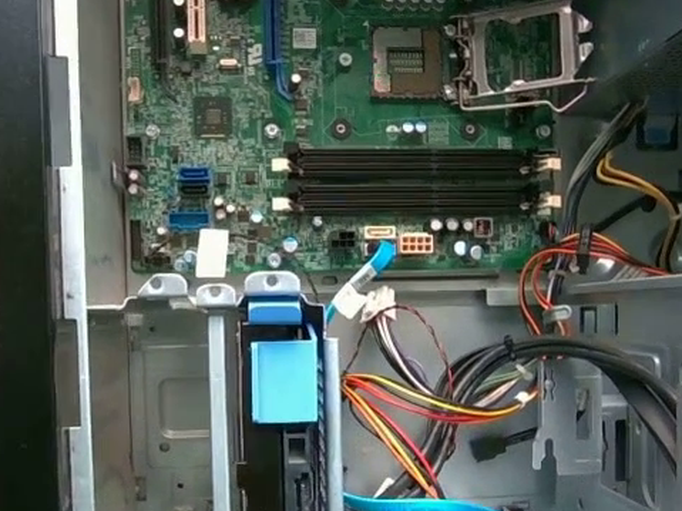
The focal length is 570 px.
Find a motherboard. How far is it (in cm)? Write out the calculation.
Position in the image: (298, 124)
Edge pixels: (127, 128), (553, 128)
Size in the image = 553 − 127 = 426 px
True size ≈ 24.4 cm
Distance from the camera = focal length × true size ÷ size in the image = 570 × 24.4 ÷ 426 = 32.6 cm
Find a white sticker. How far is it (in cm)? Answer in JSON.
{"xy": [212, 239], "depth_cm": 26.0}
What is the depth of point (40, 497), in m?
0.16
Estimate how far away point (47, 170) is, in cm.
16.0
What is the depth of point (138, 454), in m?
0.33
